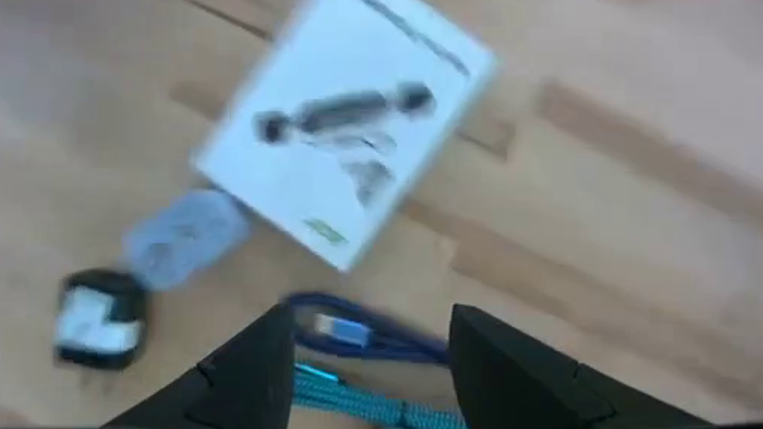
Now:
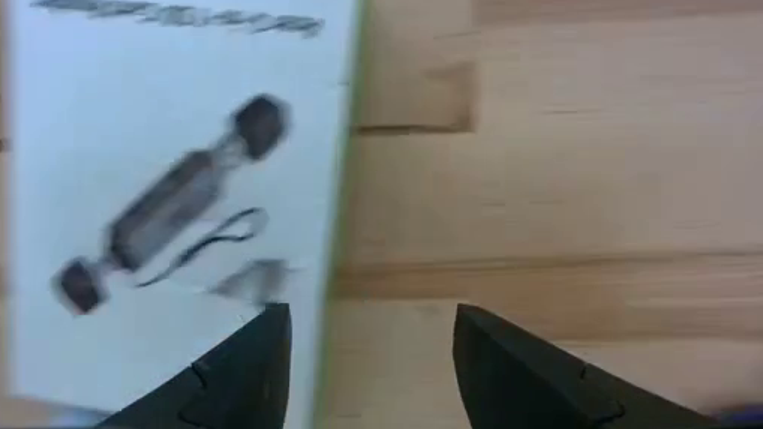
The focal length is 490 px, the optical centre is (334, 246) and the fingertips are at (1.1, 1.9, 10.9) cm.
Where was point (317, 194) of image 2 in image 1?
[422, 147]
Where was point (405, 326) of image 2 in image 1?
[422, 243]
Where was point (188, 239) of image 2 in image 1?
[347, 132]
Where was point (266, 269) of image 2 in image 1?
[376, 169]
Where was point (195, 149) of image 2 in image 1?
[377, 90]
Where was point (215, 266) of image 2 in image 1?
[353, 153]
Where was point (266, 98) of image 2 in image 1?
[426, 88]
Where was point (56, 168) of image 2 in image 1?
[298, 61]
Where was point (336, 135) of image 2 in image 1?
[447, 124]
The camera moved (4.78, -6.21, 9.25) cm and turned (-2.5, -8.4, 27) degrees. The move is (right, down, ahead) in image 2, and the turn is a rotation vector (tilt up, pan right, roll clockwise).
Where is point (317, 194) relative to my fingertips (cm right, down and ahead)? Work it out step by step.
Match in image 1: (422, 147)
Lens distortion: small
With the camera's turn undone = (422, 147) rotated by (2.5, 8.4, -27) degrees = (434, 74)
Disparity in y = 74 - 194 = -120 px
Pixels from centre = 74 - 246 = -172 px
Depth = (focal length * move down - pixels from centre * move ahead) / disparity = (490 * (-6.21) - (-172) * 9.25) / (-120) = (-3042.9 - (-1591)) / (-120) = -1451.9 / (-120) = 12.1 cm
Right of the camera = (x - centre x) * depth / focal length = (317 - 334) * 12.1 / 490 = -0.4 cm
Down from the camera = (y - centre y) * depth / focal length = (194 - 246) * 12.1 / 490 = -1.3 cm
Offset = (right, down, depth) - fingertips = (-0.4, -1.3, 12.1) - (1.1, 1.9, 10.9) = (-1.5, -3.2, 1.2) cm
Would the fingertips close on that exact spot? no
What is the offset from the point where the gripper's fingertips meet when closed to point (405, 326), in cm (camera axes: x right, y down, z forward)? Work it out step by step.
Match in image 1: (422, 243)
Lens distortion: small
With the camera's turn undone = (422, 243) rotated by (2.5, 8.4, -27) degrees = (480, 164)
Disparity in y = 164 - 326 = -162 px
Pixels from centre = 164 - 246 = -82 px
Depth = (focal length * move down - pixels from centre * move ahead) / disparity = (490 * (-6.21) - (-82) * 9.25) / (-162) = (-3042.9 - (-758.5)) / (-162) = -2284.4 / (-162) = 14.1 cm
Right of the camera = (x - centre x) * depth / focal length = (405 - 334) * 14.1 / 490 = 2.0 cm
Down from the camera = (y - centre y) * depth / focal length = (326 - 246) * 14.1 / 490 = 2.3 cm
Offset = (right, down, depth) - fingertips = (2.0, 2.3, 14.1) - (1.1, 1.9, 10.9) = (0.9, 0.4, 3.2) cm
Would the fingertips close on that exact spot? no
